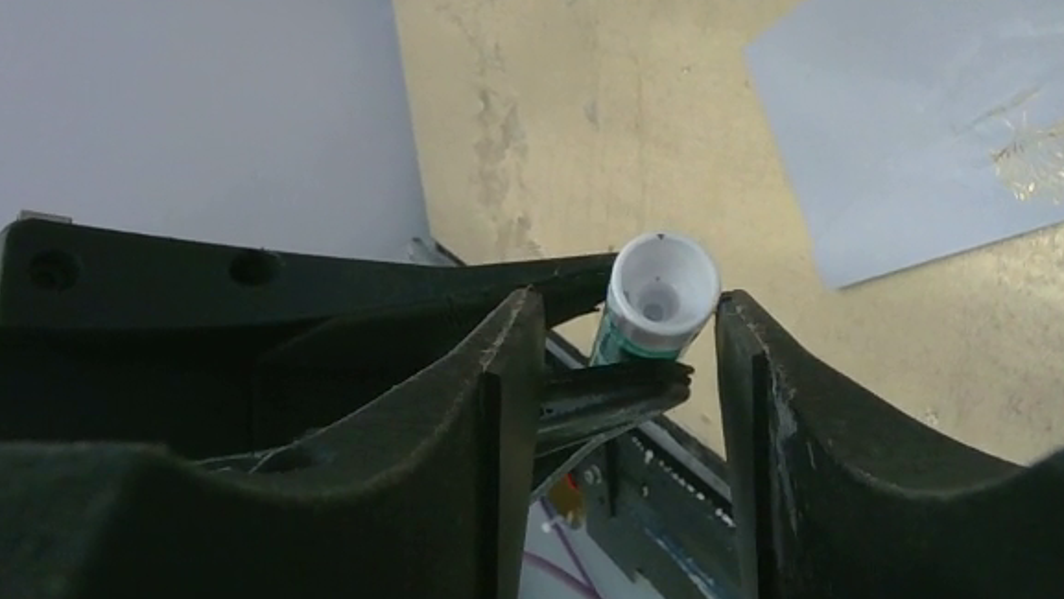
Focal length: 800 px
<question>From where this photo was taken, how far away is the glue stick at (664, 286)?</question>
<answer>14.7 centimeters</answer>
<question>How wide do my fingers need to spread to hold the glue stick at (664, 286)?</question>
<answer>1.9 centimeters</answer>
